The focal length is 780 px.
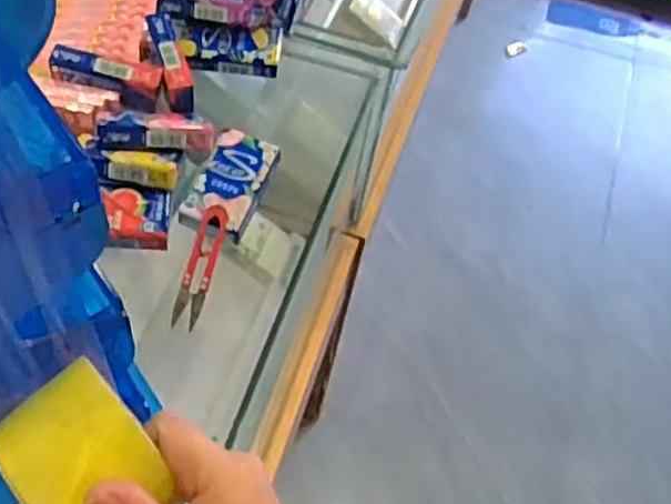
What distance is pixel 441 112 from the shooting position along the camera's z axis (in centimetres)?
169.7

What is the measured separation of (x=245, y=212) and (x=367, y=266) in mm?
1008

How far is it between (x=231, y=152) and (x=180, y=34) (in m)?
0.15

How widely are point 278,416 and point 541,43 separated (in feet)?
4.72

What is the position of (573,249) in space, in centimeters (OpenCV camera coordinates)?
(47.4, -1.0, 166.9)

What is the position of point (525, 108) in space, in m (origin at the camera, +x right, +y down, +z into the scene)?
(0.439, -0.342, 1.900)

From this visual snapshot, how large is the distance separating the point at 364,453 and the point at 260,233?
24.46 inches

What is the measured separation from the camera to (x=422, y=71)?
111.1cm

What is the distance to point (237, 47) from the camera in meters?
0.68

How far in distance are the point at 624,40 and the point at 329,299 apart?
1411 mm

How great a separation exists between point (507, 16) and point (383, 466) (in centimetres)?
126.4

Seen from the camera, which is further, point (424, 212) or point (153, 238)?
point (424, 212)

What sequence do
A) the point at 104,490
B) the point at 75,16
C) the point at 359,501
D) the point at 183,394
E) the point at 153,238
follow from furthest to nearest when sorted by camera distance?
the point at 359,501 > the point at 183,394 > the point at 75,16 > the point at 153,238 > the point at 104,490

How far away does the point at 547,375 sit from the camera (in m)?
1.56

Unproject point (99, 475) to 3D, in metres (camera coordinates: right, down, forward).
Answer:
(-0.105, 0.098, 0.341)

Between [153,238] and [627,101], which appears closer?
[153,238]

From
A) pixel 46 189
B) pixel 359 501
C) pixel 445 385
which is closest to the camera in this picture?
pixel 46 189

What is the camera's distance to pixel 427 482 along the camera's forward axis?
1361 mm

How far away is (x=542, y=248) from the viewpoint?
5.481ft

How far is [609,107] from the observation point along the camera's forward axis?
6.066 feet

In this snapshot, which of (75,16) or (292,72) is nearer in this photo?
(75,16)

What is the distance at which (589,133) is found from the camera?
1829 millimetres

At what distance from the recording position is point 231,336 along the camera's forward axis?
0.85m
